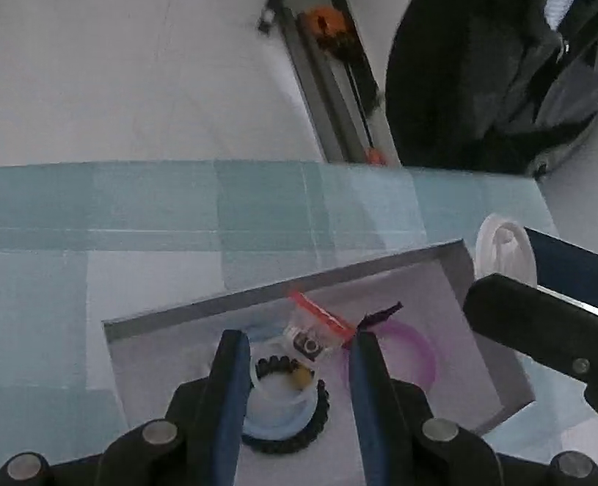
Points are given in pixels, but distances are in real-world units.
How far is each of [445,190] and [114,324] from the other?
256 millimetres

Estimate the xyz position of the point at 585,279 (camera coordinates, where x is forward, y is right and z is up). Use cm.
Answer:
(13.9, 10.3, -1.3)

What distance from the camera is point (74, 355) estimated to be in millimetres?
197

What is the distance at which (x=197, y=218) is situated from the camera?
254 mm

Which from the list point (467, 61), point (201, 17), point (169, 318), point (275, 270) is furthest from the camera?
point (201, 17)

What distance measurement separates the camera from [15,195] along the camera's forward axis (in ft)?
0.724

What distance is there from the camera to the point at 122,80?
0.803 metres

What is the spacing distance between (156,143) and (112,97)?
0.145 metres

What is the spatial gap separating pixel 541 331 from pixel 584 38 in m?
0.344

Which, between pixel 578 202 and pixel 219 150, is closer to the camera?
pixel 578 202

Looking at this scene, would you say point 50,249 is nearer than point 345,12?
Yes

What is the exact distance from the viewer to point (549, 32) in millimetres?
305

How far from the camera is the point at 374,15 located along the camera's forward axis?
97.6cm

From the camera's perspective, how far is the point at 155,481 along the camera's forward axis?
2.54 inches

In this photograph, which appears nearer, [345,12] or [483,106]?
[483,106]

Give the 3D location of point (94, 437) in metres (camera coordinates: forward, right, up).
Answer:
(0.183, -0.096, -0.092)

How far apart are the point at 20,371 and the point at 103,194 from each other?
0.360ft

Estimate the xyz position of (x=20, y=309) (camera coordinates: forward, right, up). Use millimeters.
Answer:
(196, -141, -34)

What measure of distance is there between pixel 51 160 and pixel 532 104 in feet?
2.347

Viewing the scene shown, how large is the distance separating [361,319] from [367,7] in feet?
3.237

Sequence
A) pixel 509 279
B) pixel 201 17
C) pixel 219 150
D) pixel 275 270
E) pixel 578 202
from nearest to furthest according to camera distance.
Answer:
pixel 509 279 → pixel 275 270 → pixel 578 202 → pixel 219 150 → pixel 201 17

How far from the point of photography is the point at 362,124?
0.932 metres

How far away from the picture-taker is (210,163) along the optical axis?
0.899ft
